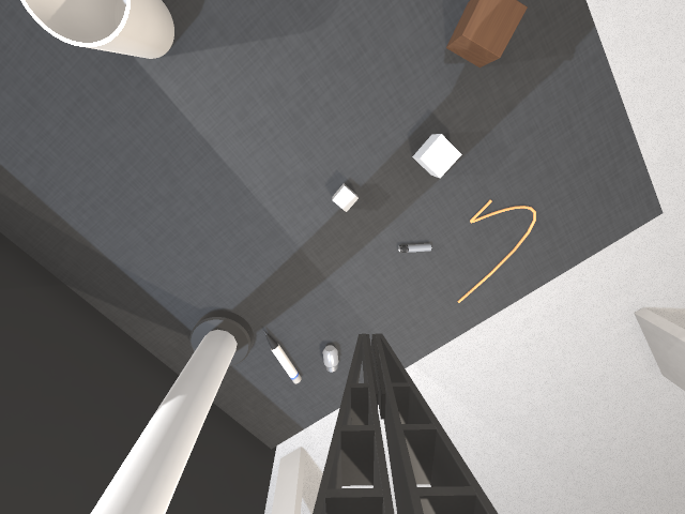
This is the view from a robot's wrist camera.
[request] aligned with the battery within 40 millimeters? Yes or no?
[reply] no
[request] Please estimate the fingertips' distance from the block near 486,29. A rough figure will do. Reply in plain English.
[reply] 341 millimeters, roughly.
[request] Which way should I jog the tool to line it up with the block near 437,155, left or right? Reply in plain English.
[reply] The answer is right.
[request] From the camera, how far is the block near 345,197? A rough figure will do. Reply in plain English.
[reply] Roughly 375 millimeters.
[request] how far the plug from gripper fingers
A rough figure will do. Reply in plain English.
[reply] Estimated at 366 millimeters.
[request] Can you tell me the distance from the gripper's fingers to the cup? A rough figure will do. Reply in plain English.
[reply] About 418 millimeters from the cup.
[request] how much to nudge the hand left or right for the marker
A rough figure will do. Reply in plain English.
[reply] Maybe 101 millimeters left.
